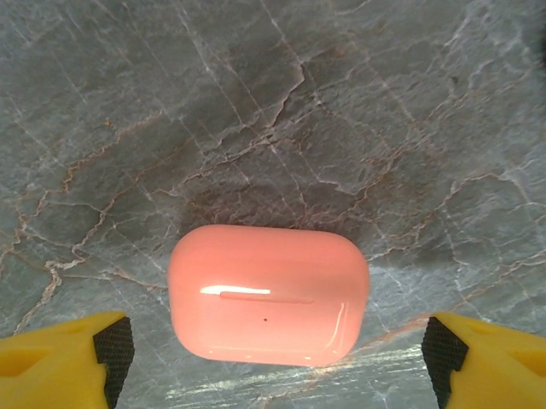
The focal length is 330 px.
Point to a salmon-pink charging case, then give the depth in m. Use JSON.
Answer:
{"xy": [269, 294], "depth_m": 0.092}

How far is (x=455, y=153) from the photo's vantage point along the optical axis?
0.324 feet

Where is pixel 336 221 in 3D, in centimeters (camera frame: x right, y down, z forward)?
(1.9, 0.6, 10.7)

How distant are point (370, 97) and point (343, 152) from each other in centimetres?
1.7

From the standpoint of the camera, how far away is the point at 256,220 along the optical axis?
10.7cm

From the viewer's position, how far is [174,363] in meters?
0.128

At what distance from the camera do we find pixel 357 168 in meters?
0.101

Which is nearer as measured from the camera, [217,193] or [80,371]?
[80,371]

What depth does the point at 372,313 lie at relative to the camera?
0.118 meters

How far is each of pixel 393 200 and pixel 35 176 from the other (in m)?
0.113

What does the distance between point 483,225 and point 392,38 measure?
0.212ft

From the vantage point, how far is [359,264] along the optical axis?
0.309 feet

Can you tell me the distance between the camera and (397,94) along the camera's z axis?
9.3cm

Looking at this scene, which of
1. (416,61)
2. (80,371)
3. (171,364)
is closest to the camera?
(80,371)

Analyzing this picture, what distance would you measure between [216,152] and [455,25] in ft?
0.243

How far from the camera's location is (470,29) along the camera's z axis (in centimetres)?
8.8

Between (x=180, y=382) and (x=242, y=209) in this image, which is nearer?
(x=242, y=209)

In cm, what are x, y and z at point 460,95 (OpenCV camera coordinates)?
(5.2, -3.0, 9.3)
